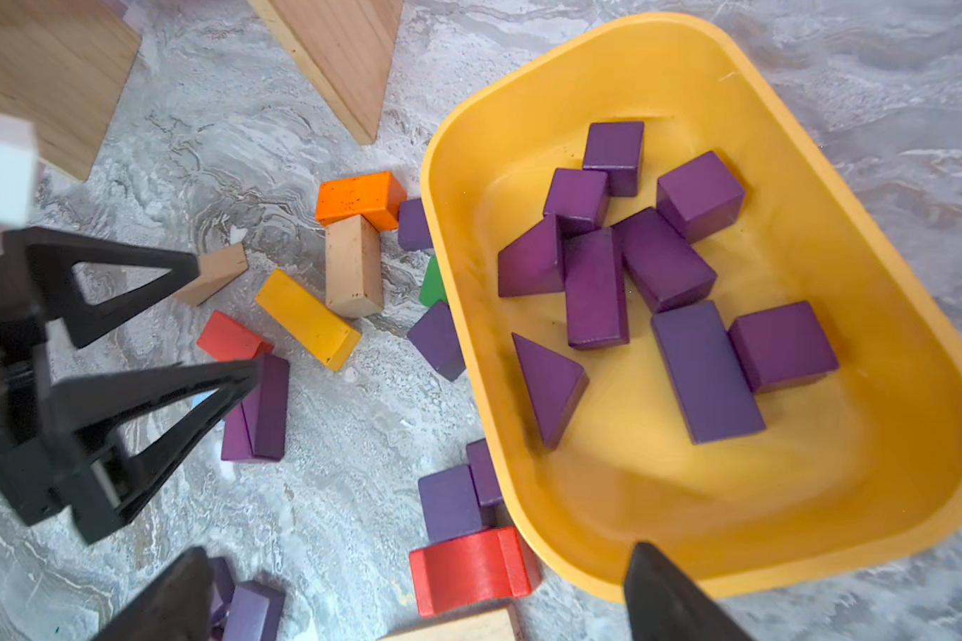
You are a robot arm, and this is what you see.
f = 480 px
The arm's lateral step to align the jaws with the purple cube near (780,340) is 0.16 meters right.
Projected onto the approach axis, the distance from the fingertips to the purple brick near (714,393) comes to 0.12 meters.
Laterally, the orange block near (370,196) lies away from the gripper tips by 0.03 meters left.
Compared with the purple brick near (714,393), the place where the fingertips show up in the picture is lower.
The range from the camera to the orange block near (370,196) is 0.33 meters.
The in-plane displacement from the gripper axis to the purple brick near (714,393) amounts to 0.14 meters right and 0.05 meters down.
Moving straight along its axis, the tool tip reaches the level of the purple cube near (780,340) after 0.12 meters.
